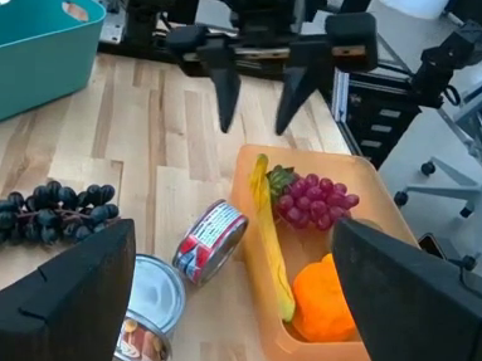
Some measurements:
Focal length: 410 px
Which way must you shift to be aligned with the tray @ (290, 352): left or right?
right
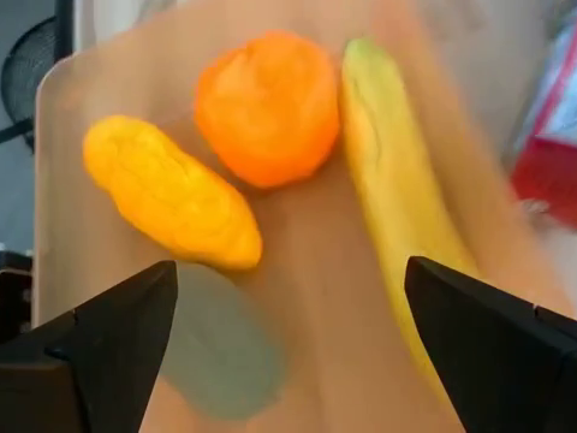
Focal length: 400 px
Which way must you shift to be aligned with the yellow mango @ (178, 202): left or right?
left
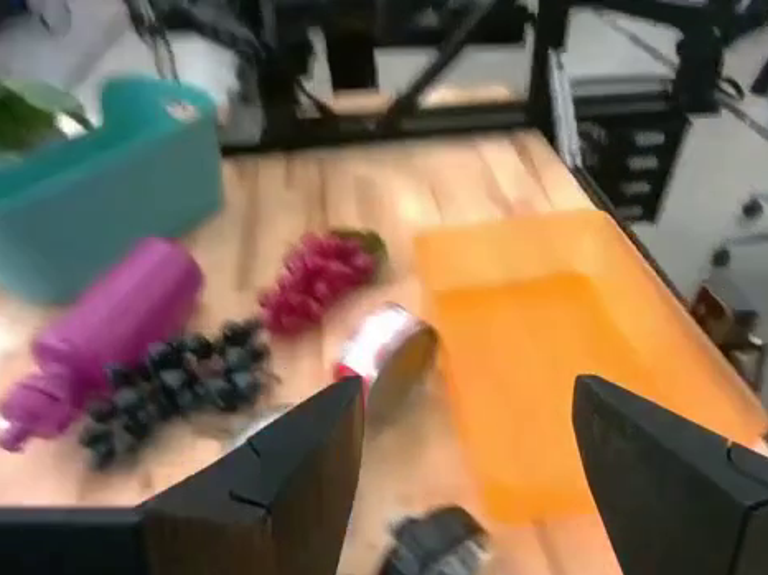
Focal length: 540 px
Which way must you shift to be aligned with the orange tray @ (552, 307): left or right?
right
